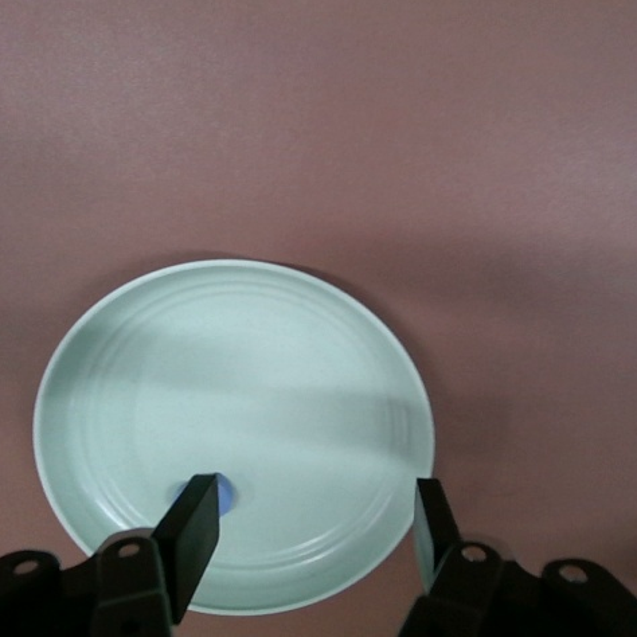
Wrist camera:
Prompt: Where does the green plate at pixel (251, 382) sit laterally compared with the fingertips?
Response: My estimate is 0.041 meters left.

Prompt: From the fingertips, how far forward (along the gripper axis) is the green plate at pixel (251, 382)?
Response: 0.115 meters.

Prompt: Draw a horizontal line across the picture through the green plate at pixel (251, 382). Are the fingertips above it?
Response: No.

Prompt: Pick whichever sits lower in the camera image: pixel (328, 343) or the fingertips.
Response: In the camera image, the fingertips appear lower than pixel (328, 343).

